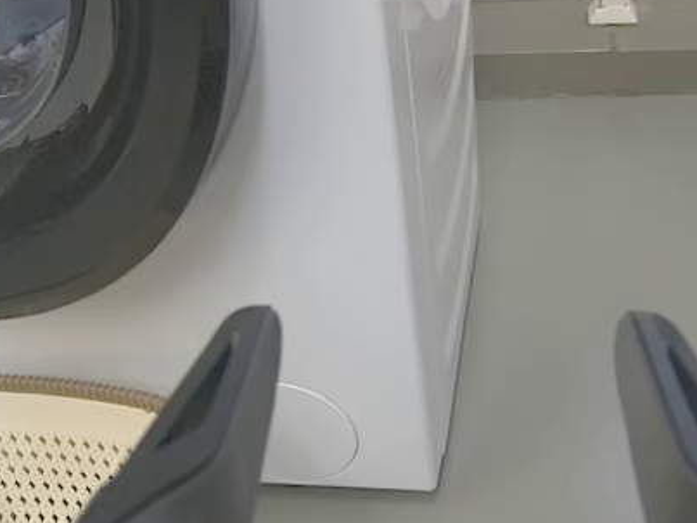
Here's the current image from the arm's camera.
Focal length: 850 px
Which has the lower depth value, the spot at pixel (668, 177) or the spot at pixel (374, 336)?
=> The spot at pixel (374, 336) is closer to the camera.
What is the depth value of the spot at pixel (137, 355)? Use millimeters.
=> I'd say 597 mm.
Which is nearer to the camera, would you say: the spot at pixel (441, 222) or the spot at pixel (583, 123)?
=> The spot at pixel (441, 222), it seems.
Could you check which is nearer to the camera, the spot at pixel (543, 12) or the spot at pixel (594, 184)?
=> The spot at pixel (594, 184) is closer.
How far apart, point to point, are the spot at pixel (374, 336) and the spot at pixel (594, 184)? Use millimeters.
=> They're about 532 mm apart.
Estimate the real-world distance between the spot at pixel (441, 222) and the spot at pixel (668, 177). Use millimeters.
=> My estimate is 473 mm.
What distance is there between the spot at pixel (137, 355) and the spot at pixel (543, 12)? Use millimeters.
=> Approximately 869 mm.
